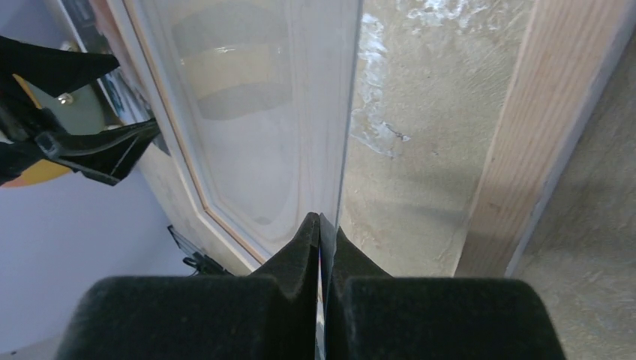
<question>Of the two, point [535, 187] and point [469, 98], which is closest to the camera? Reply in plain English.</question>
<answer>Between point [535, 187] and point [469, 98], the one more in the foreground is point [535, 187].</answer>
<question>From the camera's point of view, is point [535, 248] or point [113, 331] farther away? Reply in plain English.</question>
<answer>Of the pair point [113, 331] and point [535, 248], the one farther out is point [535, 248].</answer>
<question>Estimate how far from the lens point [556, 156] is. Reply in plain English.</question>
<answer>The estimated depth of point [556, 156] from the camera is 7.7 centimetres.</answer>
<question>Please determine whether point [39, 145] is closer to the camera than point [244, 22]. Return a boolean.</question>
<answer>false</answer>
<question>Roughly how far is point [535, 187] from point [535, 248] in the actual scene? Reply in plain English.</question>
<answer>From point [535, 187] to point [535, 248] it is 4.3 centimetres.</answer>
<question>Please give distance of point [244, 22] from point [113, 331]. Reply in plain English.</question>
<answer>Measured in 3D, the distance from point [244, 22] to point [113, 331] is 18.5 centimetres.</answer>
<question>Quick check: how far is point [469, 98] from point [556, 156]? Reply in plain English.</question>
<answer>The actual distance between point [469, 98] and point [556, 156] is close to 3.7 centimetres.</answer>
